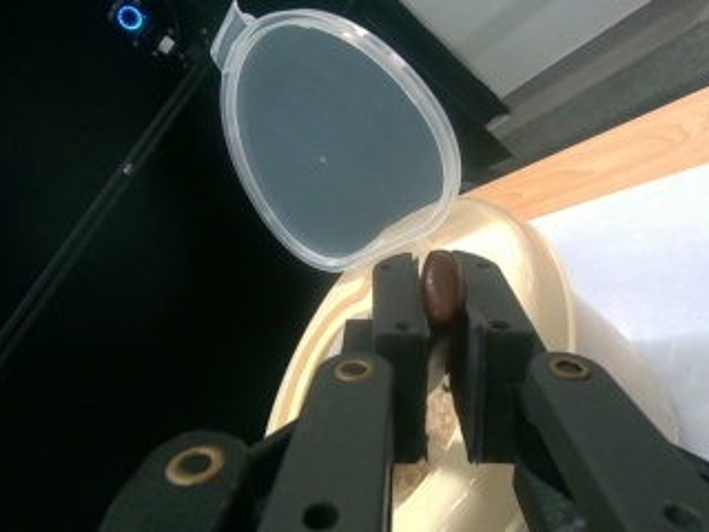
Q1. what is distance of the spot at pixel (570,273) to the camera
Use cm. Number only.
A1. 36.3

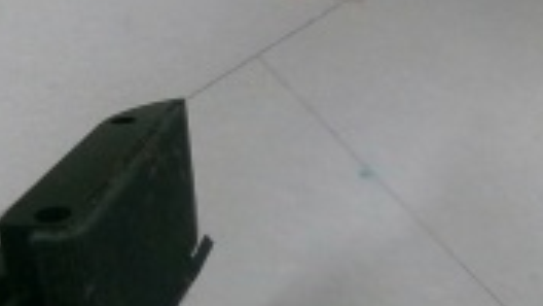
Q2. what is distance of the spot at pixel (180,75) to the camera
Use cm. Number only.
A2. 17.0

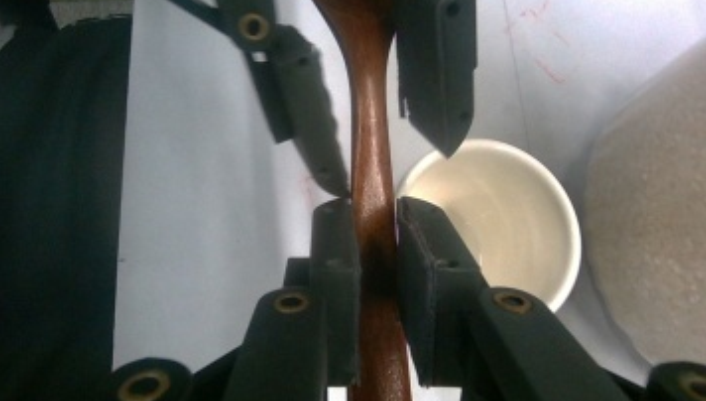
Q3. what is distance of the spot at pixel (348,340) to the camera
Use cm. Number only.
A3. 7.3

